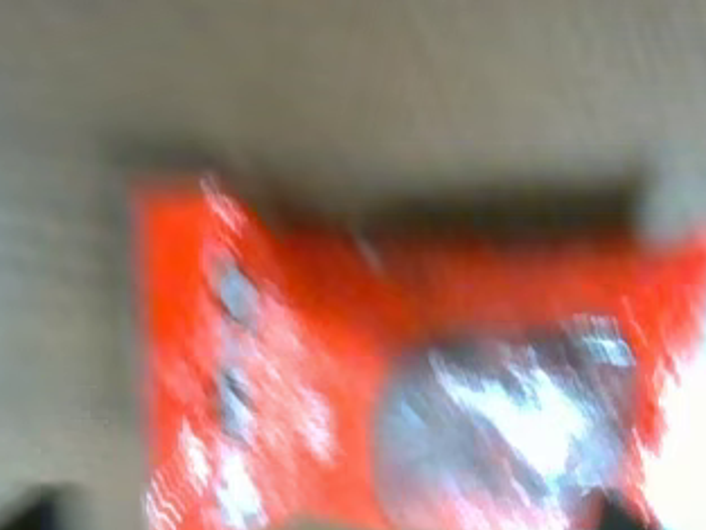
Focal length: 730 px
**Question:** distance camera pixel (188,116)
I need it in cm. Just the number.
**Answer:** 21.9

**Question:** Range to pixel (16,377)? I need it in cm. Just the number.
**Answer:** 24.9

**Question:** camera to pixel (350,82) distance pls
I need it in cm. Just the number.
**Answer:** 21.4

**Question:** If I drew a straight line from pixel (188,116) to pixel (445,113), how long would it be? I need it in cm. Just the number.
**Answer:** 7.7

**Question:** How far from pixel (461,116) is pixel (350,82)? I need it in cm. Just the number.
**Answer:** 3.4

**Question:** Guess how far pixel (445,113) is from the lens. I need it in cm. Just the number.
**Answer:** 21.6

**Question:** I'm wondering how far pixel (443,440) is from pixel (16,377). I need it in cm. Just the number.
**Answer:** 14.8

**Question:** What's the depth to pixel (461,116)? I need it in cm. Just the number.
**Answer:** 21.6

